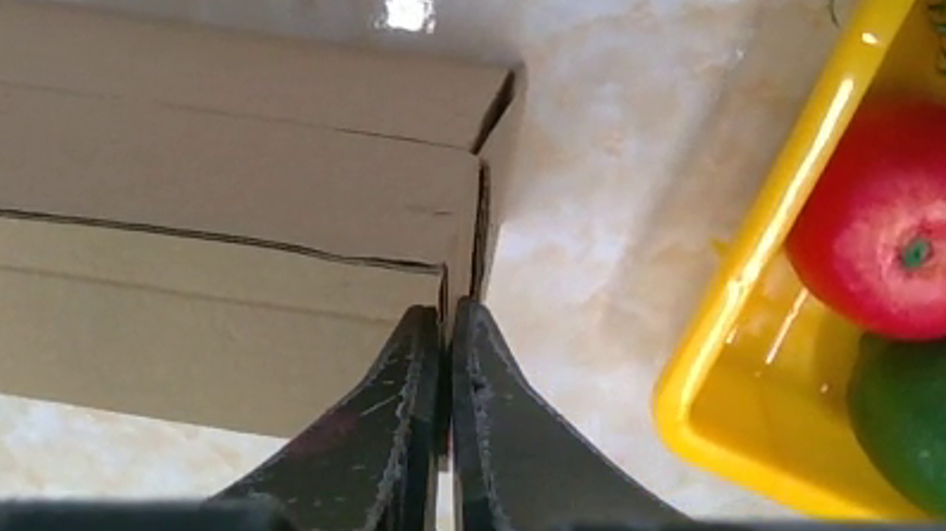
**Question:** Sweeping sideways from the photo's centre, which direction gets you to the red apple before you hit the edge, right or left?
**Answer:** right

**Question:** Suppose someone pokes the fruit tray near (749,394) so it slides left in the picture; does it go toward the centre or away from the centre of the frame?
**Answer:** toward the centre

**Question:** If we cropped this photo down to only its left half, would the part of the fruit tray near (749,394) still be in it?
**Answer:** no

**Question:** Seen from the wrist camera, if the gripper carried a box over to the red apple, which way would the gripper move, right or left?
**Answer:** right

